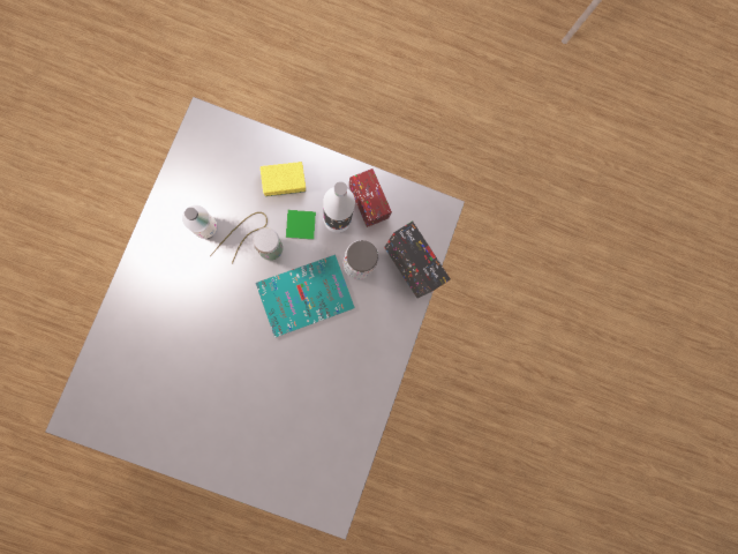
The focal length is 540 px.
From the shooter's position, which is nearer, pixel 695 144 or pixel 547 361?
pixel 547 361

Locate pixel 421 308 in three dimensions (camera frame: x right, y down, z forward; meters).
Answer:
(0.143, 0.086, 1.475)

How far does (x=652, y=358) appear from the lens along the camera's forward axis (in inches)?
92.11

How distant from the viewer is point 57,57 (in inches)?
89.79

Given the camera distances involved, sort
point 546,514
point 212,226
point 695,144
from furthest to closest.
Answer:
point 695,144, point 546,514, point 212,226

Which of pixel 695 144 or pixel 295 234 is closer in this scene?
pixel 295 234

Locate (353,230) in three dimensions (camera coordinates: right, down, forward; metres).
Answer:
(-0.043, -0.128, 1.484)

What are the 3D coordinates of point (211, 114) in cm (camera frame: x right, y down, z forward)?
(-43.3, -44.5, 149.0)

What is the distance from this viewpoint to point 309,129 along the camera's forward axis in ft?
7.656

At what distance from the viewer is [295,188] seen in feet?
4.742

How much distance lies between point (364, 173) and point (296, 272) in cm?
31.9

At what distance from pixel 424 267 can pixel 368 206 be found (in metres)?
0.251

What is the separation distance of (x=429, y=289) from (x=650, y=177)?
1.684 meters

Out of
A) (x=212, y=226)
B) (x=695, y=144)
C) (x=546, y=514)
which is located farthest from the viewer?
(x=695, y=144)

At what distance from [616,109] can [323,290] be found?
179.3cm

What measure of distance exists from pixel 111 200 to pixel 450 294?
146.0 cm

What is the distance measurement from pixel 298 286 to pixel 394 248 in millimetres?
282

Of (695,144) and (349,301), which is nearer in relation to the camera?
(349,301)

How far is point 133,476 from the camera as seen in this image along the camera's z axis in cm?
211.3

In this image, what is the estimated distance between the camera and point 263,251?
1336mm

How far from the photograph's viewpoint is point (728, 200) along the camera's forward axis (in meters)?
2.455

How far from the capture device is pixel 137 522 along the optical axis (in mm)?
2095

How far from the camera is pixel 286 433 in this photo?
55.41 inches
